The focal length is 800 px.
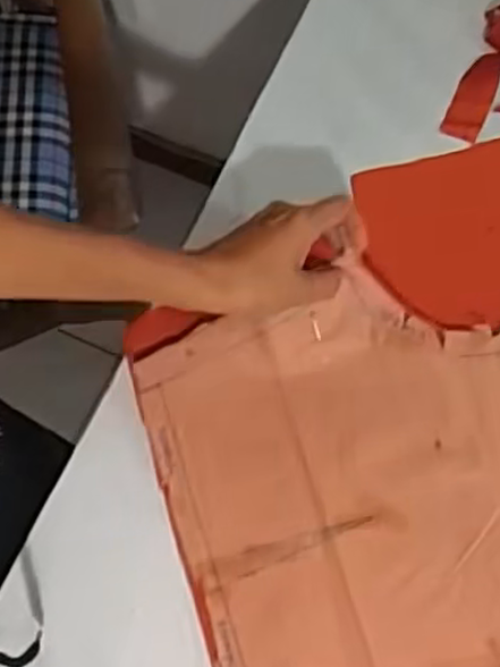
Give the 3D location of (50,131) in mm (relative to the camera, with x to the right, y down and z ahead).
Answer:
(-242, -247, 990)

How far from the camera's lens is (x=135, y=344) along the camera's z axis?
0.601 meters

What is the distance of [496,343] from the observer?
1.857ft

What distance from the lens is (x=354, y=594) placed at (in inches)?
20.70

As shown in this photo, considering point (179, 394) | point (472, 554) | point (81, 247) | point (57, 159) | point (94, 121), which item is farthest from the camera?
point (94, 121)

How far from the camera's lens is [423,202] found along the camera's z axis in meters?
0.611

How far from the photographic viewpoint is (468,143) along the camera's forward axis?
63.2 cm

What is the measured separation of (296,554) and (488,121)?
374 millimetres

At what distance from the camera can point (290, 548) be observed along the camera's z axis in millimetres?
539

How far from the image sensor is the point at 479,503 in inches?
21.02

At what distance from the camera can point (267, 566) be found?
0.538 meters

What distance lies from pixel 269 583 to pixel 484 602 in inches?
5.57

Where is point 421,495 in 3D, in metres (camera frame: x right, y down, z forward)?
(0.117, 0.110, 0.540)

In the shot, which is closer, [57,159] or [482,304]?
[482,304]

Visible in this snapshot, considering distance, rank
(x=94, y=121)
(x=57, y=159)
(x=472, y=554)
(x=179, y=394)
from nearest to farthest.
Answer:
1. (x=472, y=554)
2. (x=179, y=394)
3. (x=57, y=159)
4. (x=94, y=121)

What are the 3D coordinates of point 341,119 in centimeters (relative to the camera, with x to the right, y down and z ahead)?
(7.4, -17.0, 63.4)

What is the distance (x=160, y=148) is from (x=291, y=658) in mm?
1113

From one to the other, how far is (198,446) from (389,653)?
0.187m

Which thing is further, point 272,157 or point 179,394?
point 272,157

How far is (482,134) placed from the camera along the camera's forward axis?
0.640m

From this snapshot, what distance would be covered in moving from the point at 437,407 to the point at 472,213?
0.508 ft

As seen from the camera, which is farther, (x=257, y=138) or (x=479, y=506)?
(x=257, y=138)

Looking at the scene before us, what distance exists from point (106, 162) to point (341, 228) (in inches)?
14.16
